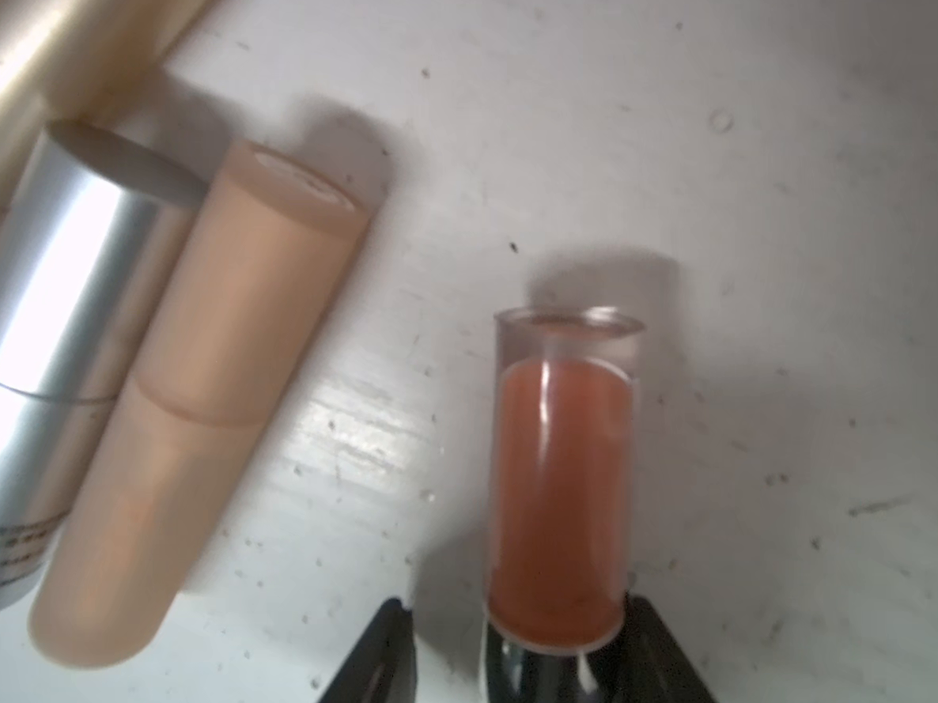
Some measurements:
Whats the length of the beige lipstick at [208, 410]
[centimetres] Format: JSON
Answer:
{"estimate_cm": 8.3}
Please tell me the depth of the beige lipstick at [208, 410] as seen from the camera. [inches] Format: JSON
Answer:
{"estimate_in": 3.0}
